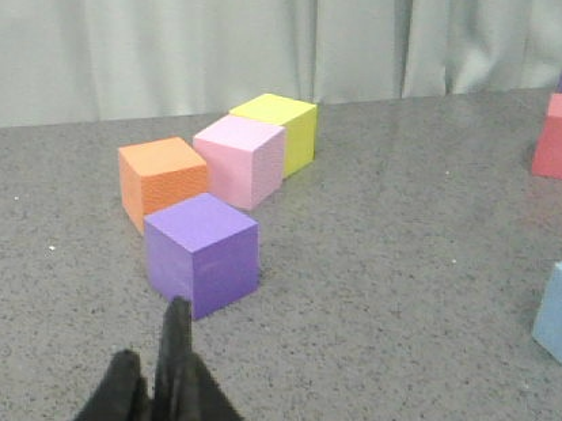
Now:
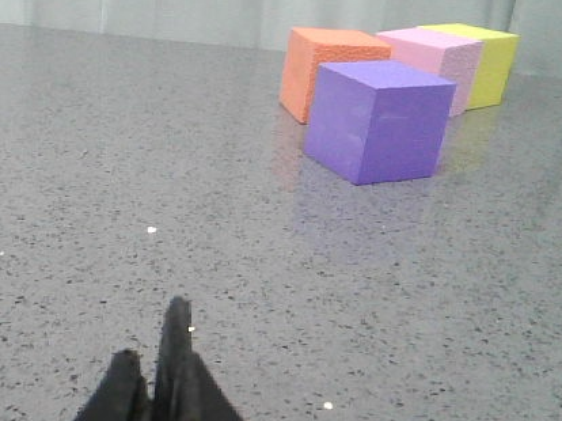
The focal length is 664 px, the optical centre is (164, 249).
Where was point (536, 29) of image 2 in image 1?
[337, 66]
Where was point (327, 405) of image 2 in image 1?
out of view
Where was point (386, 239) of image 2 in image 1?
hidden
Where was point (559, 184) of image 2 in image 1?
[358, 271]
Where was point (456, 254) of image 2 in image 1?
[275, 397]
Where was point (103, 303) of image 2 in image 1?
out of view
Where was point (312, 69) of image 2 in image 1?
[142, 200]
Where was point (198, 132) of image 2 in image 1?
[54, 276]
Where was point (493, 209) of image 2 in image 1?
[304, 324]
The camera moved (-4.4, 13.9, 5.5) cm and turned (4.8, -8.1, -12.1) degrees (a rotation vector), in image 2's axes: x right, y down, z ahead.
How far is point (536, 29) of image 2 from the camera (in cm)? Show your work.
Same point in image 1: (337, 66)
Lens distortion: small
With the camera's turn undone = (337, 66) rotated by (-4.8, 8.1, 12.1) degrees = (468, 168)
Shift in y = 168 - 29 = 139 px
Pixels from centre = 168 - 249 = -81 px
Depth = (focal length × move down - pixels from centre × move ahead) / shift = (664 × 13.9 - (-81) × 5.5) / 139 = (9229.6 - (-445.5)) / 139 = 9675.1 / 139 = 69.6 cm
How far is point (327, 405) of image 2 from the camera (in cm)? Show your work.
Same point in image 1: out of view, so can't triangulate
Estimated depth ≈ 22.5 cm
